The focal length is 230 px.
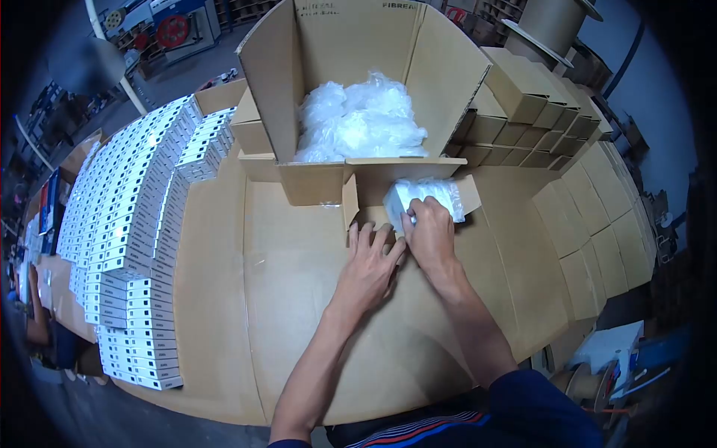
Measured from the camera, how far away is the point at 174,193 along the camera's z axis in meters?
0.449

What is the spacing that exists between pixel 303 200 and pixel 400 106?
34.4 centimetres

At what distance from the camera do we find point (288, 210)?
50.5cm

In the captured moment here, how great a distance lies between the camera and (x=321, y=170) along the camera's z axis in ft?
1.274

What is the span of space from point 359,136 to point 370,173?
79mm

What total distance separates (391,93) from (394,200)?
0.313m

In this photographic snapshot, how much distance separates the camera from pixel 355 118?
1.464 feet

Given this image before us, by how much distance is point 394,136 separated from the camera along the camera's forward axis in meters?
0.445

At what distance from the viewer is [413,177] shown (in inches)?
16.34

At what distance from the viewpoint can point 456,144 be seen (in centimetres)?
50.7

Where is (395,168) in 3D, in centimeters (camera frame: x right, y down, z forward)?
(7.5, -10.0, 39.9)

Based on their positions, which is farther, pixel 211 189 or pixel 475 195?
pixel 211 189

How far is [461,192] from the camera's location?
410 mm

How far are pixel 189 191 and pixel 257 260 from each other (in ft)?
1.018

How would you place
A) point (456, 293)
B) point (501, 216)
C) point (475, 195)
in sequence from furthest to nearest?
point (501, 216), point (475, 195), point (456, 293)

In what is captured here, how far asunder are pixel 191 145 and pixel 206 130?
5.7 cm

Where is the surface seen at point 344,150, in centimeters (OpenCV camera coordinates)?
(-1.8, -14.9, 44.5)

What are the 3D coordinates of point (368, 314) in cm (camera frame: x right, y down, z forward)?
(3.0, 17.5, 42.4)

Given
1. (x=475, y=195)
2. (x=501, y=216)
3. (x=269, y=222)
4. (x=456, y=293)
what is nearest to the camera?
(x=456, y=293)

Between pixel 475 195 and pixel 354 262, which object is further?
pixel 475 195

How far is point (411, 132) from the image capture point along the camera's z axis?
1.471ft

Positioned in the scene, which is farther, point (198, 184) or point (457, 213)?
point (198, 184)

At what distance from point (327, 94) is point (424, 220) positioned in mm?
361
